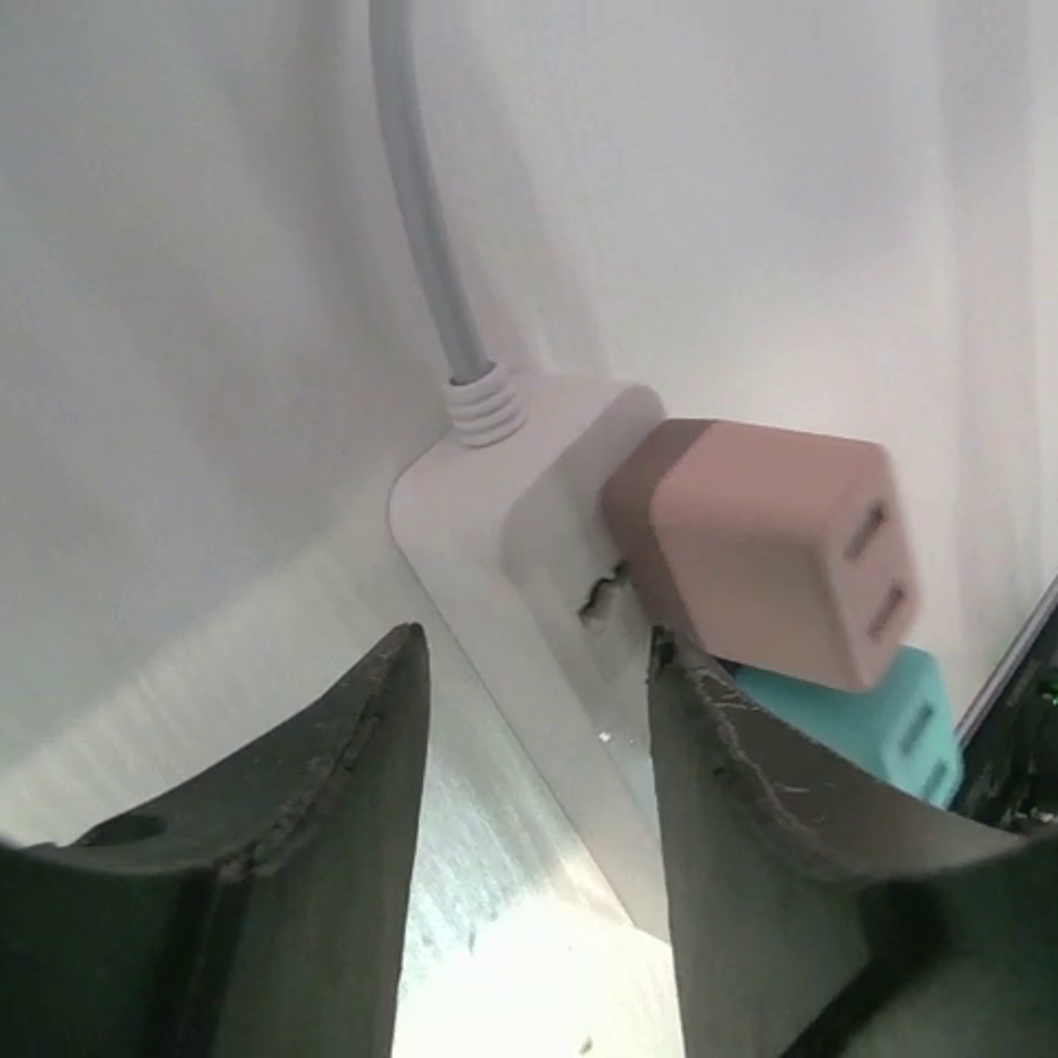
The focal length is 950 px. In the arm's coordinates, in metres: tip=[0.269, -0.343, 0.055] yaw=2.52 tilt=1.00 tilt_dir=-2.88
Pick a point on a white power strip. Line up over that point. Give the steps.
White power strip: at (499, 530)
Going straight down, the gripper lands at: (386, 602)
Gap right in the image: about 0.001 m
Gap up in the image: about 0.017 m
Image right, in the arm's axes = (cos(yaw), sin(yaw)) = (cos(2.52), sin(2.52)) = (-0.813, 0.582)
Image up, in the arm's axes = (-sin(yaw), cos(yaw)) = (-0.582, -0.813)
Move = gap right * image right + gap up * image up = 0.001 * (-0.813, 0.582) + 0.017 * (-0.582, -0.813) = (-0.011, -0.013) m
Target = tip + move = (0.269, -0.343) + (-0.011, -0.013) = (0.258, -0.356) m
Distance to move = sqrt((-0.011)^2 + (-0.013)^2) = 0.017 m
Already lined up (within 0.02 m)? 0.017 < 0.02, so yes
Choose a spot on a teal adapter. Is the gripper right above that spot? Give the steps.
Teal adapter: at (882, 726)
Going straight down, the gripper lands at: (386, 602)
Gap right in the image: about 0.053 m
Gap up in the image: about -0.020 m
Image right, in the arm's axes = (cos(yaw), sin(yaw)) = (cos(2.52), sin(2.52)) = (-0.813, 0.582)
Image up, in the arm's axes = (-sin(yaw), cos(yaw)) = (-0.582, -0.813)
Move = gap right * image right + gap up * image up = 0.053 * (-0.813, 0.582) + (-0.020) * (-0.582, -0.813) = (-0.031, 0.047) m
Target = tip + move = (0.269, -0.343) + (-0.031, 0.047) = (0.238, -0.296) m
Distance to move = sqrt((-0.031)^2 + 0.047^2) = 0.056 m
Lined up (within 0.02 m)? 0.056 >= 0.02, so no
